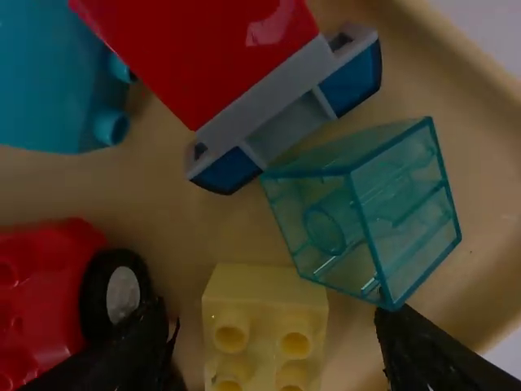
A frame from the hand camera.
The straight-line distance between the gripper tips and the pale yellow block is 0.7 inches.
